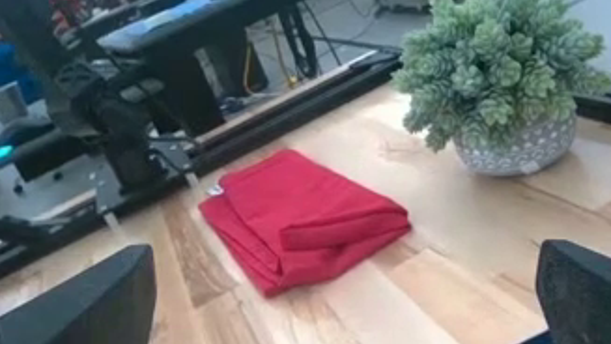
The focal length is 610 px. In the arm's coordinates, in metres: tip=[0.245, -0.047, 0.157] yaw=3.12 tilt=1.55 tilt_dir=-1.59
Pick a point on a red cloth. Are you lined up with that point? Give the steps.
Red cloth: pixel (301, 234)
Going straight down, the gripper lands: below the picture
Gap right in the picture ≈ -0.056 m
Gap up in the picture ≈ 0.314 m
Picture right, in the arm's axes = (cos(yaw), sin(yaw)) = (cos(3.12), sin(3.12)) = (-1.000, 0.022)
Picture up, in the arm's axes = (-sin(yaw), cos(yaw)) = (-0.022, -1.000)
Move = gap right × picture right + gap up × picture up = -0.056 × (-1.000, 0.022) + 0.314 × (-0.022, -1.000) = (0.049, -0.315) m
Goal = tip + move = (0.245, -0.047) + (0.049, -0.315) = (0.294, -0.362) m
Distance to move = √(0.049² + (-0.315)²) = 0.319 m
Lined up (within 0.02 m)? 0.319 ≥ 0.02, so no
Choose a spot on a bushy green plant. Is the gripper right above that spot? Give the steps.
Bushy green plant: pixel (494, 75)
Going straight down, the gripper lands: below the picture
Gap right in the picture ≈ 0.105 m
Gap up in the picture ≈ 0.299 m
Picture right, in the arm's axes = (cos(yaw), sin(yaw)) = (cos(3.12), sin(3.12)) = (-1.000, 0.022)
Picture up, in the arm's axes = (-sin(yaw), cos(yaw)) = (-0.022, -1.000)
Move = gap right × picture right + gap up × picture up = 0.105 × (-1.000, 0.022) + 0.299 × (-0.022, -1.000) = (-0.112, -0.297) m
Goal = tip + move = (0.245, -0.047) + (-0.112, -0.297) = (0.133, -0.344) m
Distance to move = √((-0.112)² + (-0.297)²) = 0.317 m
Lined up (within 0.02 m)? 0.317 ≥ 0.02, so no
